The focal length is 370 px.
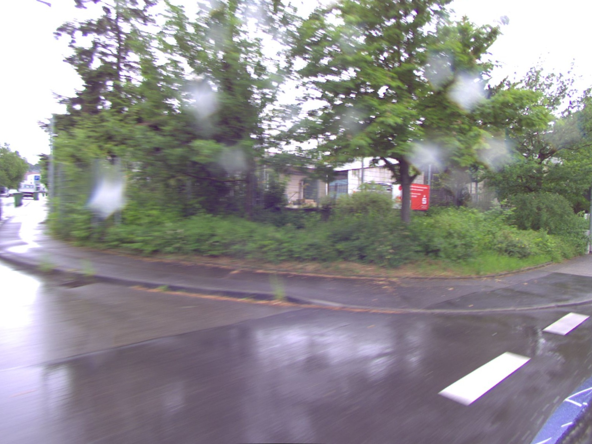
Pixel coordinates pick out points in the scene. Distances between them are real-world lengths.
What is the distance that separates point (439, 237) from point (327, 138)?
4.10m

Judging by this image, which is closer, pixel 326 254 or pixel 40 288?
pixel 40 288

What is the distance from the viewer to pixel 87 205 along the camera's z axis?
9017 mm

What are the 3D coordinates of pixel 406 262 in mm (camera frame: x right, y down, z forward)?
(2538, 900, 8591)

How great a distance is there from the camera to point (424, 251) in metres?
9.42

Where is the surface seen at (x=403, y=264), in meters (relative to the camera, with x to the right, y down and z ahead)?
(2.48, 0.95, 8.59)

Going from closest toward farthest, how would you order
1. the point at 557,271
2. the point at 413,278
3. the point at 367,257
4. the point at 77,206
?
the point at 413,278 → the point at 367,257 → the point at 77,206 → the point at 557,271

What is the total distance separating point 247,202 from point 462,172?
13095 mm

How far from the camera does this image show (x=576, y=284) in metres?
8.37

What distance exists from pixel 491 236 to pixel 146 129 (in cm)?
1098

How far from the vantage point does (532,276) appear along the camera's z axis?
9.13 meters

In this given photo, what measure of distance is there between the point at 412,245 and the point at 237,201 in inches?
215

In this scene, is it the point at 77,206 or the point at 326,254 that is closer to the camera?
the point at 326,254

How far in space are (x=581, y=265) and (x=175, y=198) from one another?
12.6 m

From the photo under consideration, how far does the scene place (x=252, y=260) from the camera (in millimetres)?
8297

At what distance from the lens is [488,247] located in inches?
461

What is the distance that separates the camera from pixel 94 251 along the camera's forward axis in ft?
29.2

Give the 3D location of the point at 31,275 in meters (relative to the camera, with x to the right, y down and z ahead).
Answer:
(-4.94, 0.96, 6.67)

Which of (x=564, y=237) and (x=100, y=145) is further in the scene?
(x=564, y=237)

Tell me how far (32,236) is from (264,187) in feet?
23.6

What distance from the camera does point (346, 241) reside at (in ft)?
29.3

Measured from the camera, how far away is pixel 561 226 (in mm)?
16274

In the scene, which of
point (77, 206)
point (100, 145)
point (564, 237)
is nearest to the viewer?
point (77, 206)
